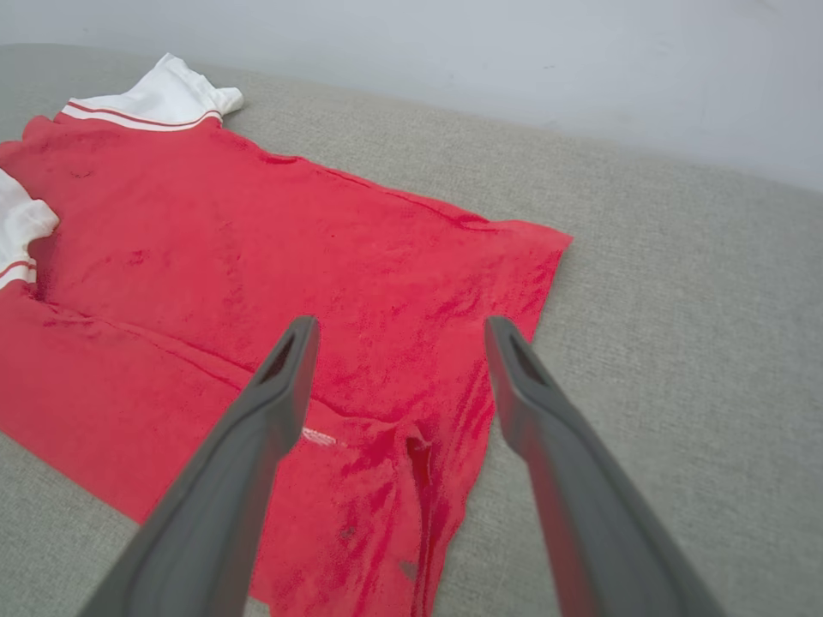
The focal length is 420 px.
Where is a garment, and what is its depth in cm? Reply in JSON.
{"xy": [235, 257], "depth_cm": 26.7}
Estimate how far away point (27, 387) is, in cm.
22.8
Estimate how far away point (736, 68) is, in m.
0.381
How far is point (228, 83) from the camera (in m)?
0.421
